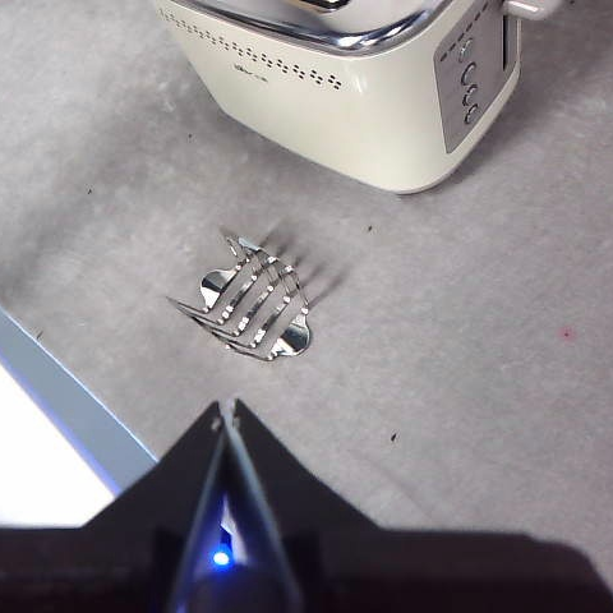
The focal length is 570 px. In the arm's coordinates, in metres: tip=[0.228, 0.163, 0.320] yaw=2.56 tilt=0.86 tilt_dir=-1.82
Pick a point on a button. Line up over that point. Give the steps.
Button: pixel (470, 95)
Spot straight below the gripper: (386, 529)
Gap right in the image ~ 0.091 m
Gap up in the image ~ 0.255 m
Image right, in the arm's axes = (cos(yaw), sin(yaw)) = (cos(2.56), sin(2.56)) = (-0.836, 0.549)
Image up, in the arm's axes = (-sin(yaw), cos(yaw)) = (-0.549, -0.836)
Move = gap right * image right + gap up * image up = 0.091 * (-0.836, 0.549) + 0.255 * (-0.549, -0.836) = (-0.216, -0.163) m
Goal = tip + move = (0.228, 0.163) + (-0.216, -0.163) = (0.012, 0.000) m
Length of the move = sqrt((-0.216)**2 + (-0.163)**2) = 0.271 m
Lined up before moving (within 0.02 m)? 0.271 >= 0.02, so no
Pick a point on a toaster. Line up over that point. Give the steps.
Toaster: pixel (383, 90)
Spot straight below the gripper: (386, 529)
Gap right in the image ~ 0.039 m
Gap up in the image ~ 0.227 m
Image right, in the arm's axes = (cos(yaw), sin(yaw)) = (cos(2.56), sin(2.56)) = (-0.836, 0.549)
Image up, in the arm's axes = (-sin(yaw), cos(yaw)) = (-0.549, -0.836)
Move = gap right * image right + gap up * image up = 0.039 * (-0.836, 0.549) + 0.227 * (-0.549, -0.836) = (-0.157, -0.168) m
Goal = tip + move = (0.228, 0.163) + (-0.157, -0.168) = (0.071, -0.005) m
Length of the move = sqrt((-0.157)**2 + (-0.168)**2) = 0.230 m
Lined up before moving (within 0.02 m)? 0.230 >= 0.02, so no
